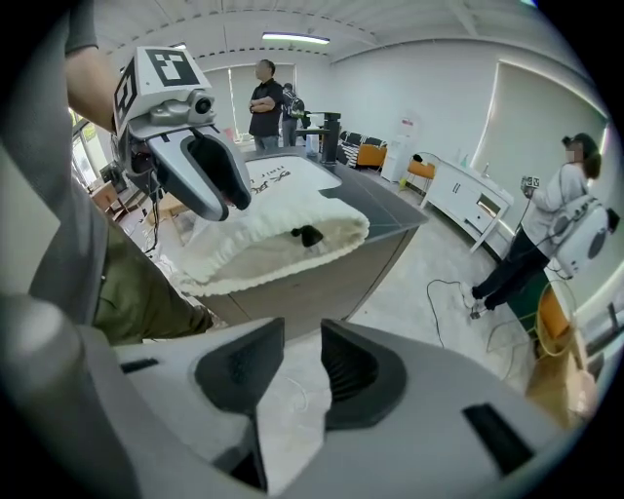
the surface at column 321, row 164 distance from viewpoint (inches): 19.7
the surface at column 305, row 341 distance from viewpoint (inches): 30.9
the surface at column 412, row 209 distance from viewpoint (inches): 11.7
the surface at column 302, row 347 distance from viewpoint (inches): 30.0
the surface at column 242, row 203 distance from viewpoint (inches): 6.7
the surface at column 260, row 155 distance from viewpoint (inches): 25.2
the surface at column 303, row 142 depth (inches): 157.6
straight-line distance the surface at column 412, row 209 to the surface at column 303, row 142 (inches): 194.0
